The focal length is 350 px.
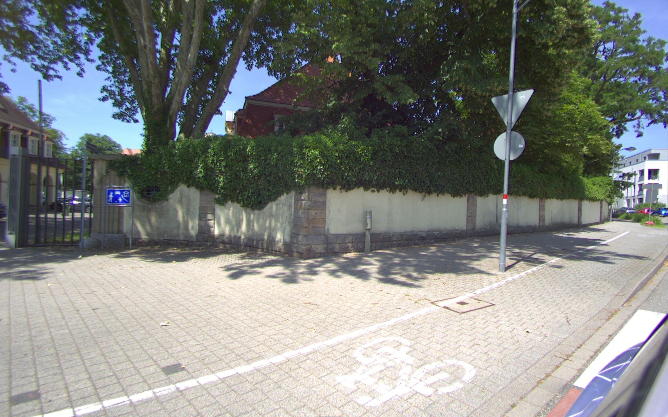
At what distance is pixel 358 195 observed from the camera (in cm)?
940

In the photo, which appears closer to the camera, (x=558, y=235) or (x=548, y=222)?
(x=558, y=235)

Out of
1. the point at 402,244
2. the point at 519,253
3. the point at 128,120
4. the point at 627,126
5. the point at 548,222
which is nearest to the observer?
the point at 519,253

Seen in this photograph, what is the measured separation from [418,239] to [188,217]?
7.34 meters

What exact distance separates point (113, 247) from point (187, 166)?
345 cm

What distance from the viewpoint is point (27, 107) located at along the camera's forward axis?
41794mm

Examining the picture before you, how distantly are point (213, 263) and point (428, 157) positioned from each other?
675 centimetres

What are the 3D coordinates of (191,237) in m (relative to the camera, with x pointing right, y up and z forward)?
(-4.46, -1.01, 11.13)

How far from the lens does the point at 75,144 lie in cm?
4944

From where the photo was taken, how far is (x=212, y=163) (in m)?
10.6

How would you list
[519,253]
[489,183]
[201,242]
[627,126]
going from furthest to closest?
[627,126]
[489,183]
[201,242]
[519,253]

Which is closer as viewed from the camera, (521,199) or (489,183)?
(489,183)

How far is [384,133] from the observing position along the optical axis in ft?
32.0

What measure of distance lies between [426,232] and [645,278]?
5.23 m

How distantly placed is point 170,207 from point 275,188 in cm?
417

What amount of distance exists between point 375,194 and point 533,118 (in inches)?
375

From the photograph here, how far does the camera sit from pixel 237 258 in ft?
28.3

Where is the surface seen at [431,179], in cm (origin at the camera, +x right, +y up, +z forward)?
(315, 75, 1064)

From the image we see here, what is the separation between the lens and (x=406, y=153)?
9.80 metres

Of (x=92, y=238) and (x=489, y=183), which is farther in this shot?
(x=489, y=183)

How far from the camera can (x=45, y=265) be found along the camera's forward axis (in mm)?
7672

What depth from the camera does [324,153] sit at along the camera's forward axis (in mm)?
8596

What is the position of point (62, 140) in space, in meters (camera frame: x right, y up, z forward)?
(-35.00, 8.10, 45.27)
